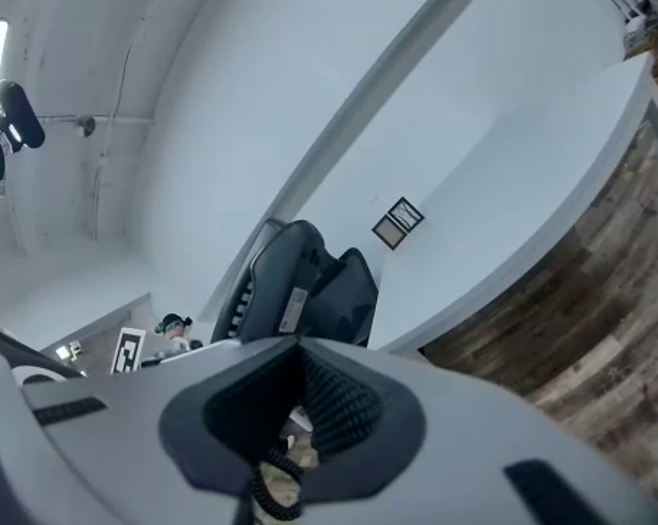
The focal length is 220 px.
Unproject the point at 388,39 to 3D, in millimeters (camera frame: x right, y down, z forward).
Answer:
(344, -1164, 796)

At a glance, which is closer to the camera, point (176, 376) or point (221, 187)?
point (176, 376)

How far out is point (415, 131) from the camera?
107.2 centimetres

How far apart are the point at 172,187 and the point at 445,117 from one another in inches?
84.96

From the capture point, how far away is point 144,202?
1.786 m

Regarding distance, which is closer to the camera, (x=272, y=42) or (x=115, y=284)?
(x=272, y=42)

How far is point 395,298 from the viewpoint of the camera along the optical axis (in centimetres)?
65.0

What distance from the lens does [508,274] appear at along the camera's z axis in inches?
14.01

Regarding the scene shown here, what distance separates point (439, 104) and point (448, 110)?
0.192 ft

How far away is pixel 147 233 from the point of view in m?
1.949

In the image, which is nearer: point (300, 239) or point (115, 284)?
point (300, 239)

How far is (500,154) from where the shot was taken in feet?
2.087

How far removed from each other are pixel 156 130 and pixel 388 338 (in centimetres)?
235.1

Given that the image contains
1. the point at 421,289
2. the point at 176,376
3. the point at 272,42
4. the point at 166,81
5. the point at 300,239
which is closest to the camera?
the point at 176,376

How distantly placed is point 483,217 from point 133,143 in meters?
2.597

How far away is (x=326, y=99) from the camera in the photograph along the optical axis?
1.020 meters

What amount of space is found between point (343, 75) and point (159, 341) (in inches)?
53.68

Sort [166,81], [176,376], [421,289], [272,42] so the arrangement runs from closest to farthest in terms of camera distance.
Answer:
[176,376] < [421,289] < [272,42] < [166,81]

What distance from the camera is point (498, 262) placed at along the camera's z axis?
359mm

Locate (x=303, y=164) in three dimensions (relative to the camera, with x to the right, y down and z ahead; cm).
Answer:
(-15.7, -60.8, 126.1)

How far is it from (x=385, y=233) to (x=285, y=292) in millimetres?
923

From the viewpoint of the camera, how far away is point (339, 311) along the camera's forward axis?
118.9 centimetres

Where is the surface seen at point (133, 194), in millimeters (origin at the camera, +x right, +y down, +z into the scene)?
(-2172, -695, 1811)
